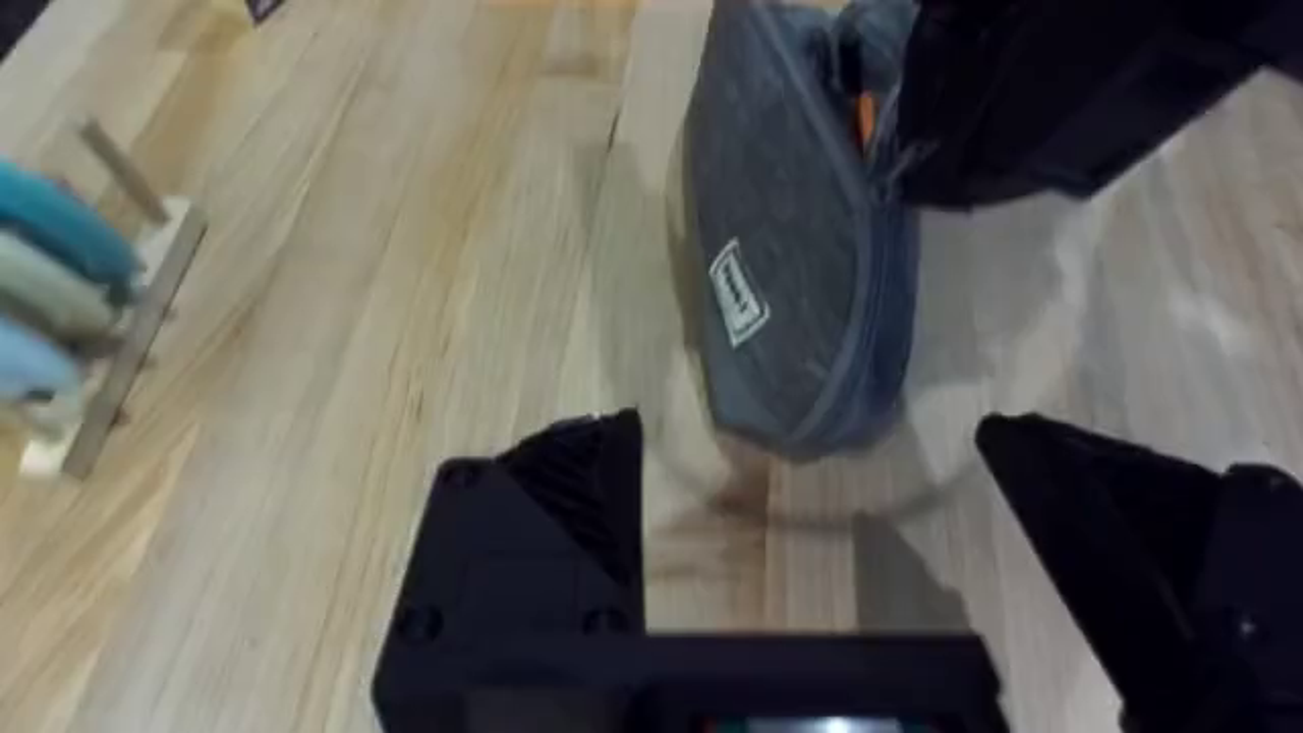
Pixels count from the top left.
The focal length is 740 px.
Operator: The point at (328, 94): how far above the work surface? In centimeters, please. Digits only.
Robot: 0.0
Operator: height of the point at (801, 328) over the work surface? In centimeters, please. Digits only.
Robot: 6.0
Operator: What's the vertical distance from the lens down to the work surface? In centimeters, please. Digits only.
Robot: 28.1
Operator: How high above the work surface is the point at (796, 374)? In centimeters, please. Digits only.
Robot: 5.0
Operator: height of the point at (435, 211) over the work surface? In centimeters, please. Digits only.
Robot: 0.0
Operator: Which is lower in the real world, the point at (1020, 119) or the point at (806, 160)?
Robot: point at (806, 160)
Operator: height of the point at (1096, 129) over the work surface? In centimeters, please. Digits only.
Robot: 15.6
